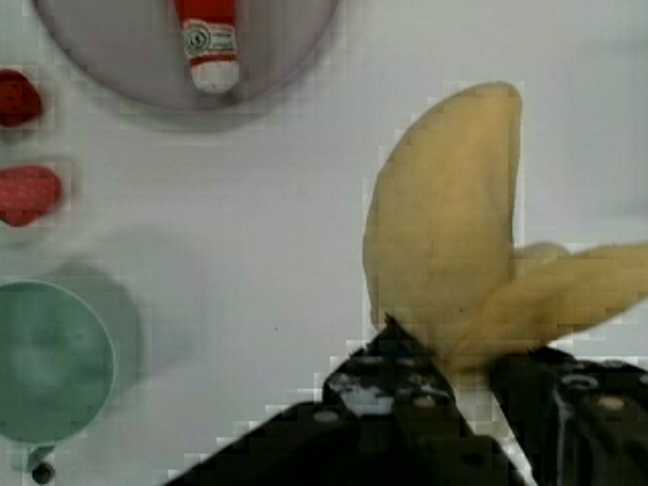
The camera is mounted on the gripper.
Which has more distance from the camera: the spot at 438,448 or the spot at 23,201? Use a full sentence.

Comparing how far the spot at 23,201 and the spot at 438,448 are from the camera, the farther is the spot at 23,201.

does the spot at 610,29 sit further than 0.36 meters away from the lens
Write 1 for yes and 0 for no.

1

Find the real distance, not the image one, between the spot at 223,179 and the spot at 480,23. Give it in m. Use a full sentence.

The Euclidean distance from the spot at 223,179 to the spot at 480,23 measures 0.240 meters.

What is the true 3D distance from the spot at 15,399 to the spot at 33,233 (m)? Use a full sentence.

The 3D distance between the spot at 15,399 and the spot at 33,233 comes to 0.128 meters.

